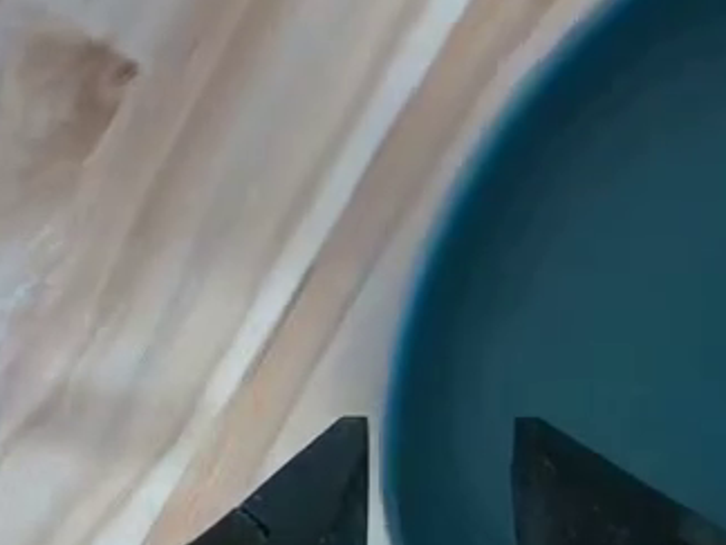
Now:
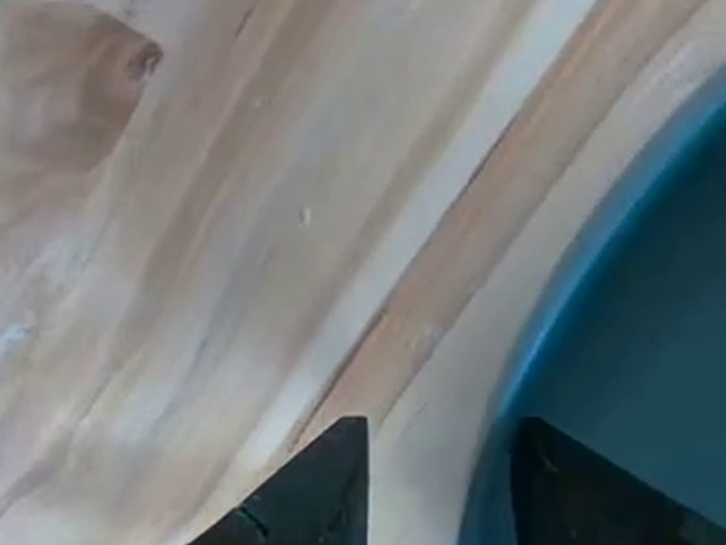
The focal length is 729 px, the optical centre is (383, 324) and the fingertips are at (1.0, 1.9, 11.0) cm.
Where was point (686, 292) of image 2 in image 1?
[545, 243]
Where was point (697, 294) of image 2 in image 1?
[553, 244]
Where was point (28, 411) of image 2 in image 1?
[31, 359]
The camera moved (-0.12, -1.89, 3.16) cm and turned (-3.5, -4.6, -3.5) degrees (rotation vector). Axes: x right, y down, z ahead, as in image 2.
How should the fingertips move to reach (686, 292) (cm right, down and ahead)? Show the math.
In image 1: (545, 243)
Lens distortion: small
Corrected for the turn = (545, 243) rotated by (3.5, 4.6, 3.5) degrees = (616, 207)
Shift in y = 207 - 292 = -85 px
Pixels from centre = 207 - 324 = -117 px
Depth = (focal length * move down - pixels from centre * move ahead) / shift = (729 * (-1.89) - (-117) * 3.16) / (-85) = (-1377.81 - (-369.72)) / (-85) = -1008.09 / (-85) = 11.9 cm
Right of the camera = (x - centre x) * depth / focal length = (686 - 383) * 11.9 / 729 = 4.9 cm
Down from the camera = (y - centre y) * depth / focal length = (292 - 324) * 11.9 / 729 = -0.5 cm
Offset = (right, down, depth) - fingertips = (4.9, -0.5, 11.9) - (1.0, 1.9, 11.0) = (3.9, -2.4, 0.9) cm
If I closed now, would that point be between the fingertips? no
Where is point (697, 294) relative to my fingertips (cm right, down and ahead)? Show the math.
In image 1: (553, 244)
Lens distortion: small
Corrected for the turn = (553, 244) rotated by (3.5, 4.6, 3.5) degrees = (624, 209)
Shift in y = 209 - 294 = -85 px
Pixels from centre = 209 - 324 = -115 px
Depth = (focal length * move down - pixels from centre * move ahead) / shift = (729 * (-1.89) - (-115) * 3.16) / (-85) = (-1377.81 - (-363.4)) / (-85) = -1014.41 / (-85) = 11.9 cm
Right of the camera = (x - centre x) * depth / focal length = (697 - 383) * 11.9 / 729 = 5.1 cm
Down from the camera = (y - centre y) * depth / focal length = (294 - 324) * 11.9 / 729 = -0.5 cm
Offset = (right, down, depth) - fingertips = (5.1, -0.5, 11.9) - (1.0, 1.9, 11.0) = (4.1, -2.4, 0.9) cm
If I closed now, would that point be between the fingertips? no
